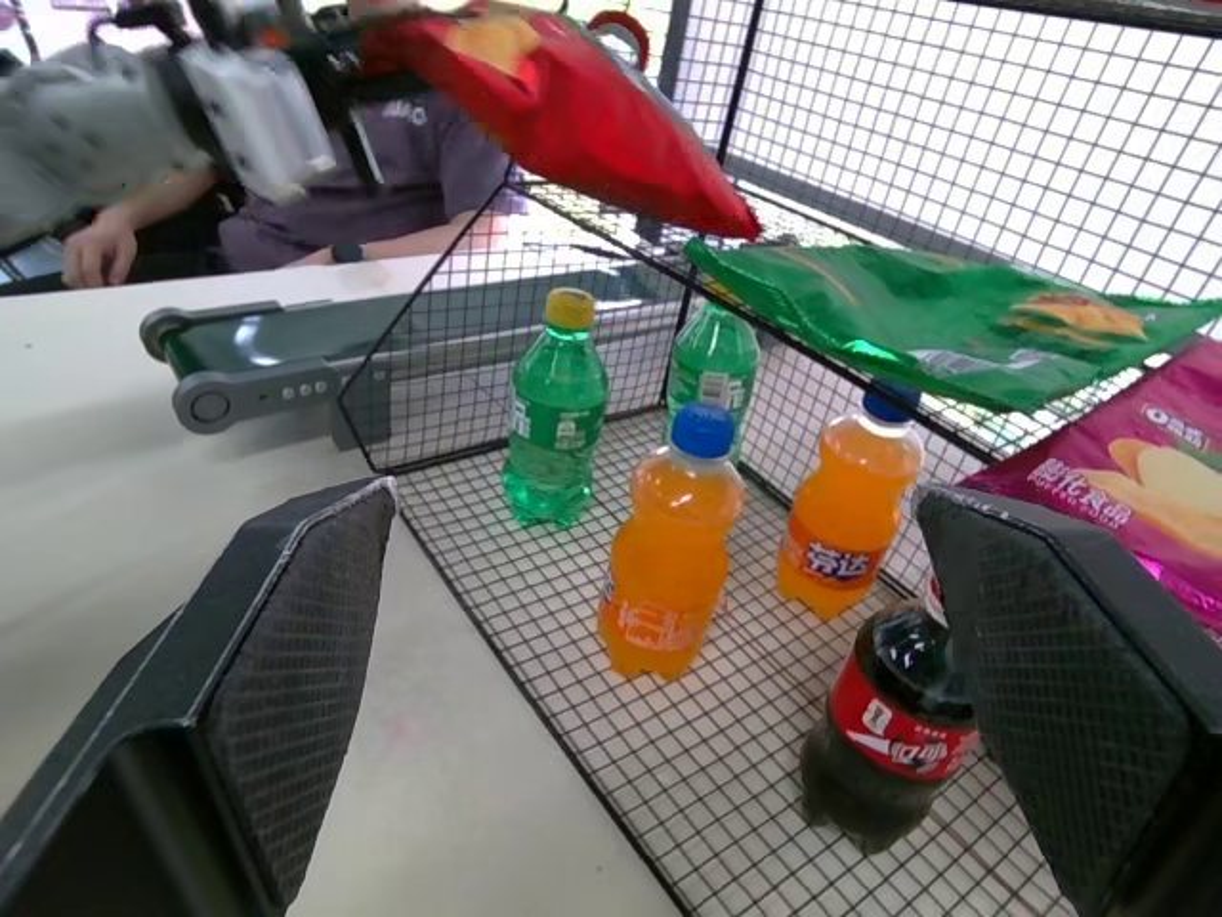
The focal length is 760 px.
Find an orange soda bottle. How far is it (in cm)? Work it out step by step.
Pixel: (669, 564)
Opposite edges: (622, 528), (726, 554)
Apparent size = sqrt((726 - 622)**2 + (554 - 528)**2) = 107 px
Real size ~ 5.2 cm
Depth = focal length * real size / apparent size = 760 * 5.2 / 107 = 36.9 cm
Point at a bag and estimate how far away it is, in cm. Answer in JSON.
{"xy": [990, 335], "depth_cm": 29.6}
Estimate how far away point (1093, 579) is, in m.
0.070
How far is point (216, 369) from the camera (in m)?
0.490
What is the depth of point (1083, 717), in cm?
6.8
